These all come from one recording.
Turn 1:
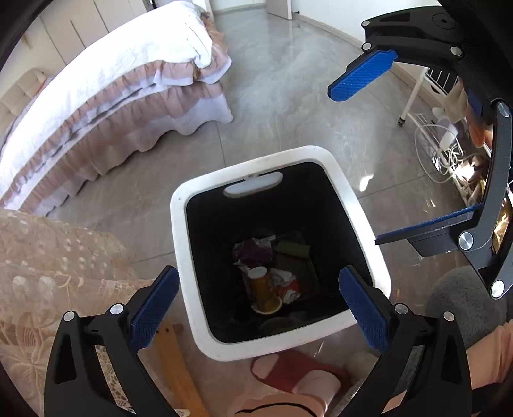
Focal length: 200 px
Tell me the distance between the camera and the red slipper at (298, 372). 12.6 in
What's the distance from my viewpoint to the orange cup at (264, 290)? 14.5 in
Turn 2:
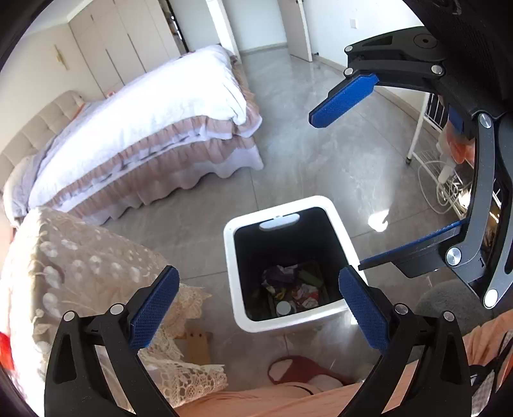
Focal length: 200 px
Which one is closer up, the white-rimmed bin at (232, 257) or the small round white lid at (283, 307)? the white-rimmed bin
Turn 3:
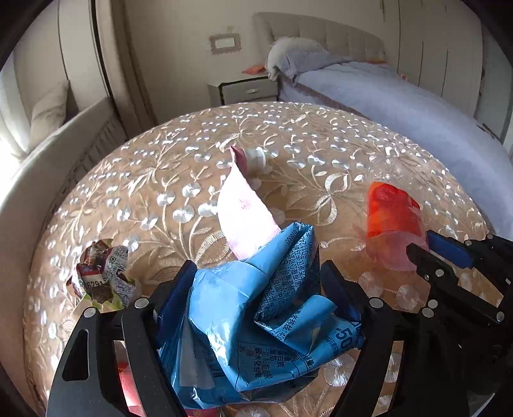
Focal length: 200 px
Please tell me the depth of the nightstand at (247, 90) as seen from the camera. 48.5 in
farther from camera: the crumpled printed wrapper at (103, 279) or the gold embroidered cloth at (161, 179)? the gold embroidered cloth
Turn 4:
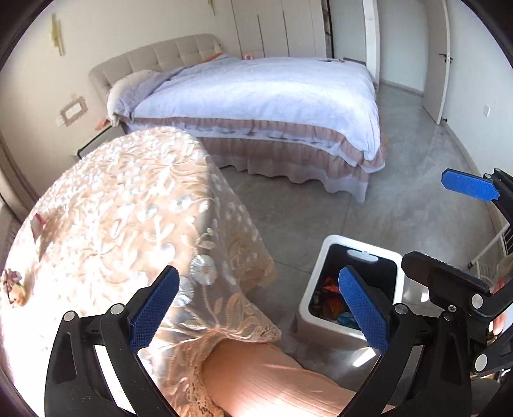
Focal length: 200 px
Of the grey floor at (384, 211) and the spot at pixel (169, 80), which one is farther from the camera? the spot at pixel (169, 80)
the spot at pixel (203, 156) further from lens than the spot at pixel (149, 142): no
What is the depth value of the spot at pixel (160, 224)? 6.8 in
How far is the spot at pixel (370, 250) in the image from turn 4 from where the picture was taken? 15.0 in
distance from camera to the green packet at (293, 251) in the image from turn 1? 17.6 in
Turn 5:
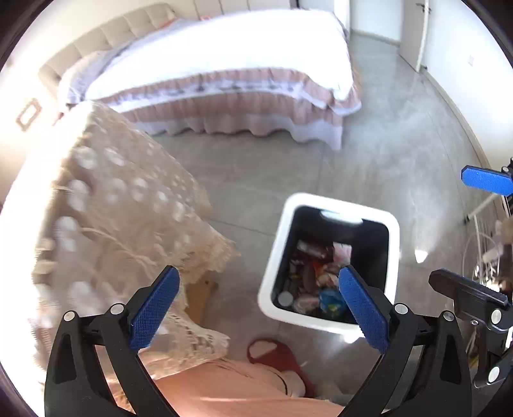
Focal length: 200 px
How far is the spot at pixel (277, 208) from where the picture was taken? 25.9 in
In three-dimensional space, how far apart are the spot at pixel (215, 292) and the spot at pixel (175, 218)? 15.8 in
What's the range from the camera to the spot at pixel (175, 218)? 8.8 in
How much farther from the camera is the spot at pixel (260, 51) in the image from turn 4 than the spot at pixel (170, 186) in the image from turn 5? 83.3 in
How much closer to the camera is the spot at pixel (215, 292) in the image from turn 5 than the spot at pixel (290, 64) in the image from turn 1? 10.9 in
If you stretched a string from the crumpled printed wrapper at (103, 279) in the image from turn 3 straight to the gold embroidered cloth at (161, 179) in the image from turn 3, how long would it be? 7.1 in
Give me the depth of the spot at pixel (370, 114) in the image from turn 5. 32.9 in
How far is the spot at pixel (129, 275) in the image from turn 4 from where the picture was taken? 5.5 in
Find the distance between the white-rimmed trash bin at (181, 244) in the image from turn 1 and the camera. 7.8 in
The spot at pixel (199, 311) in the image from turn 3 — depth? 2.9 in
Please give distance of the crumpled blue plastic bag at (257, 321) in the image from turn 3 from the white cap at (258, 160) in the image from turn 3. 7.3 in
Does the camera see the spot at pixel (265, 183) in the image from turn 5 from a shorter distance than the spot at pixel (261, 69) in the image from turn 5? no
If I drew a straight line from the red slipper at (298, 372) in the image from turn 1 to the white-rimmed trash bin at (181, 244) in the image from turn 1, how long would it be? 14.7 in
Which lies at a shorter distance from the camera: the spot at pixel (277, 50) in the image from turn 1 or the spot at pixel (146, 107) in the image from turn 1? the spot at pixel (146, 107) in the image from turn 1
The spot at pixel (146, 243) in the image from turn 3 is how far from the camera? 7.0 in
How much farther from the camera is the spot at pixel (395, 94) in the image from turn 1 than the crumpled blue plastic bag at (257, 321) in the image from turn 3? 24.3 in
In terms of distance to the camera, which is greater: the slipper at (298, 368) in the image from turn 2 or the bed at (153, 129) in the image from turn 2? the bed
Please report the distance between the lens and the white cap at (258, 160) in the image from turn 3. 8.6 in
